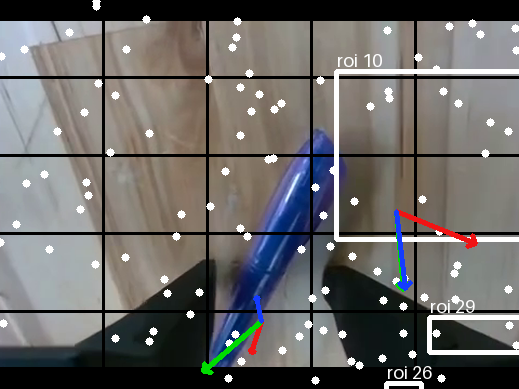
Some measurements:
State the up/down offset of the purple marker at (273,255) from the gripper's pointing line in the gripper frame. up 17 mm
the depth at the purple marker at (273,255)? 88 mm
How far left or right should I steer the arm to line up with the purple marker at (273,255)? left 4 mm
